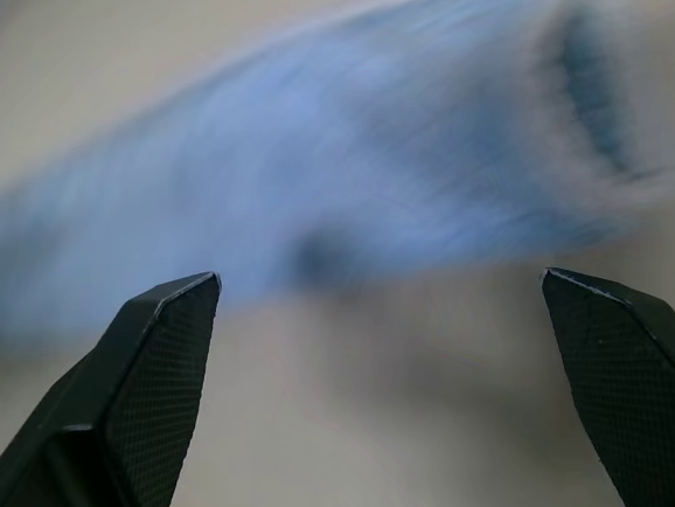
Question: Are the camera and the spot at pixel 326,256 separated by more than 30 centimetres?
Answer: Nope.

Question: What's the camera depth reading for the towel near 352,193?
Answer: 14 centimetres.

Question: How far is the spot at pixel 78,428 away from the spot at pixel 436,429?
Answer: 8 centimetres.

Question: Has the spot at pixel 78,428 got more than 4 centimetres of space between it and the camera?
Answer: Yep.

